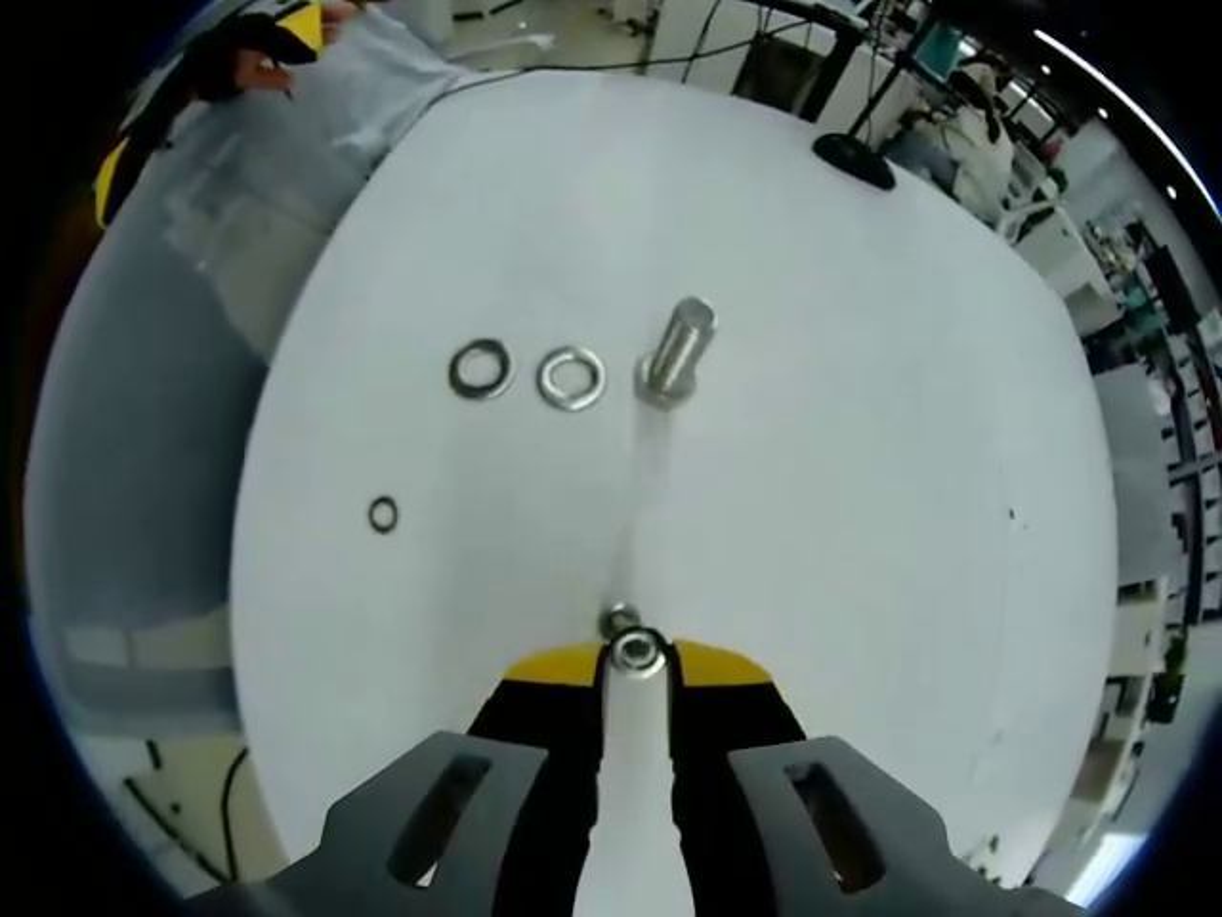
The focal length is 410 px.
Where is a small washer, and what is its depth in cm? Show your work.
Location: (566, 354)
Endpoints: (537, 379), (604, 379)
Apparent span = 604 - 537 = 67 px
True span: about 3.5 cm
Depth = focal length * true span / apparent span = 410 * 3.5 / 67 = 21.4 cm
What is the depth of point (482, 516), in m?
0.186
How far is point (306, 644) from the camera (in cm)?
15.4
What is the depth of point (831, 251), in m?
0.264
